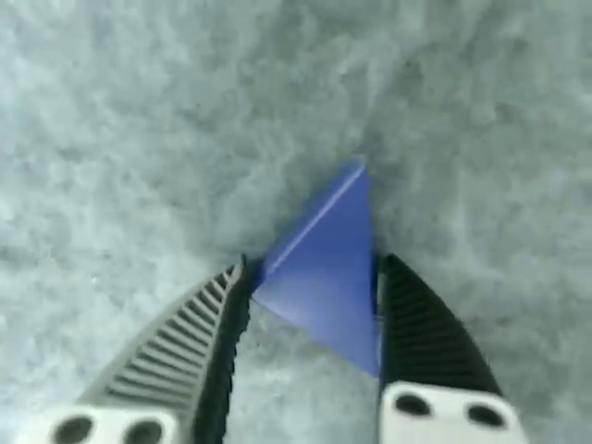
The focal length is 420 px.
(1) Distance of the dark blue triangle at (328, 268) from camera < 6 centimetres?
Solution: No.
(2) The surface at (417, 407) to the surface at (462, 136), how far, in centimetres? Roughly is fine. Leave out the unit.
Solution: 6
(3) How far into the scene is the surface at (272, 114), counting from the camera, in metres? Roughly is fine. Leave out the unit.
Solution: 0.10
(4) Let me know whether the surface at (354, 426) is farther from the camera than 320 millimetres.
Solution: No.
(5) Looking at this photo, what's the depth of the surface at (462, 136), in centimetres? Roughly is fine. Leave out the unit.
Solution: 10
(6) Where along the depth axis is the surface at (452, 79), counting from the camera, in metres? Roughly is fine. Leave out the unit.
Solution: 0.10
